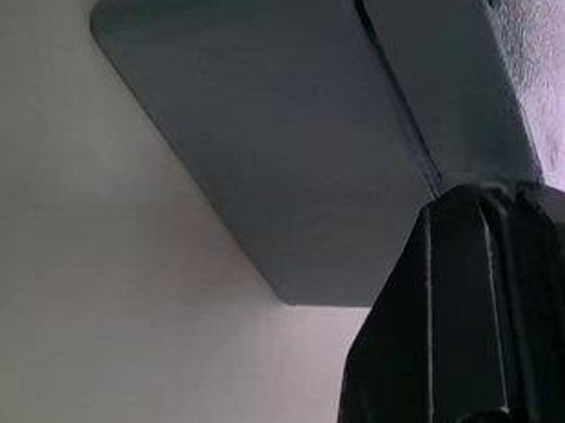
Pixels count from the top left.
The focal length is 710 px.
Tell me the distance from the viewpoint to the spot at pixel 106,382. 3.7 inches
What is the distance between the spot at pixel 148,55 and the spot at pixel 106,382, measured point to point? 1.6 inches
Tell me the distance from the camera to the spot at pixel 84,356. 3.6 inches
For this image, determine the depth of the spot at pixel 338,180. 4.1 inches
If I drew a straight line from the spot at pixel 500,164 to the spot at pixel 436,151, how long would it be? 0.3 inches
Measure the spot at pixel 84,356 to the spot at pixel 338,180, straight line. 1.6 inches
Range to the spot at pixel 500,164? 3.7 inches
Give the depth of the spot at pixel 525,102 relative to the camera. 3.5 inches
